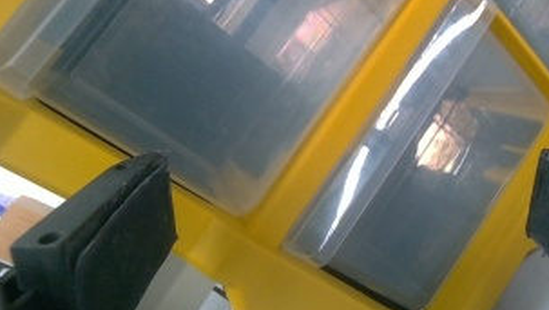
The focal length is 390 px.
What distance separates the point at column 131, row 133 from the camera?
approx. 11.4 centimetres
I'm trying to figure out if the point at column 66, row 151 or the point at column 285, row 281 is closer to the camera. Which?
the point at column 66, row 151
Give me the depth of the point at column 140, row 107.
approx. 11.4 centimetres
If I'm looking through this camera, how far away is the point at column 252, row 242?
approx. 12.4 centimetres
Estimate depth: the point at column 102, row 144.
approx. 10.9 centimetres
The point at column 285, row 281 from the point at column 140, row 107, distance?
approx. 7.0 centimetres
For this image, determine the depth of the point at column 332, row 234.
approx. 13.3 centimetres
